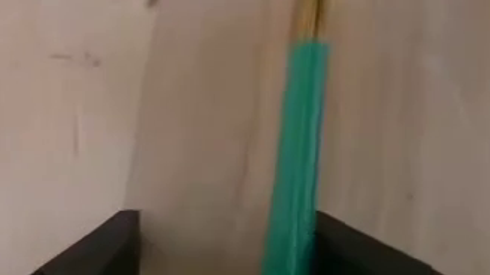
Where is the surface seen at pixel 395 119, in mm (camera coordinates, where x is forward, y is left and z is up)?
(126, -37, 5)

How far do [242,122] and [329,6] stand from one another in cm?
3.9

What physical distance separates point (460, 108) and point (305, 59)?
0.043 metres

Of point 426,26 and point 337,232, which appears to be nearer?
point 337,232

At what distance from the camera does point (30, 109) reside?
11.4 centimetres

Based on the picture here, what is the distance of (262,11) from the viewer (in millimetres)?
128

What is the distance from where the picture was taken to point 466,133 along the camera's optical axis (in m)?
0.128

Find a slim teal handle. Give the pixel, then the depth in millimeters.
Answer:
(286, 220), 106 millimeters

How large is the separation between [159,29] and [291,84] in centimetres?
3.7

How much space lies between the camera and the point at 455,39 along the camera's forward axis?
134 mm

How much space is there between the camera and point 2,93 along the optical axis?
113 millimetres

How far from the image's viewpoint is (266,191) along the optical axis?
117mm

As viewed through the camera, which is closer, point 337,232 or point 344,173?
point 337,232

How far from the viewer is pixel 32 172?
110 millimetres

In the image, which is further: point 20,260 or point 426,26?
point 426,26

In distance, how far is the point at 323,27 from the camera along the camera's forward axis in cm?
12.9

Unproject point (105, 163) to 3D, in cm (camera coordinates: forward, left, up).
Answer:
(11.3, 3.4, -0.6)

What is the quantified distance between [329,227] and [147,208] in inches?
1.65
